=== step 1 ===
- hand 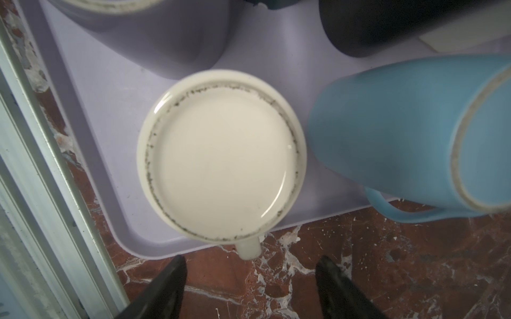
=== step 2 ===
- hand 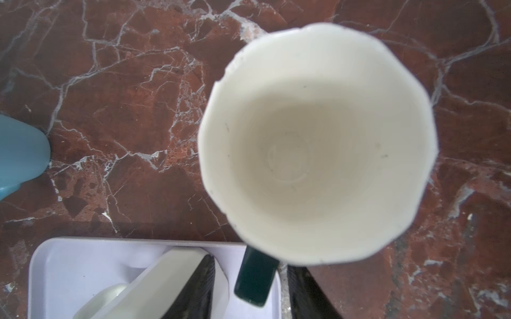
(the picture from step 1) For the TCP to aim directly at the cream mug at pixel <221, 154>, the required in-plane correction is 1.2 centimetres to the left and 5.2 centimetres up.
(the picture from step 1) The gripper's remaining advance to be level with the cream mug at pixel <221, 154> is 1.5 centimetres.
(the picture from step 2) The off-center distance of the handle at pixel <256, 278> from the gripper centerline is 0.4 centimetres to the right.
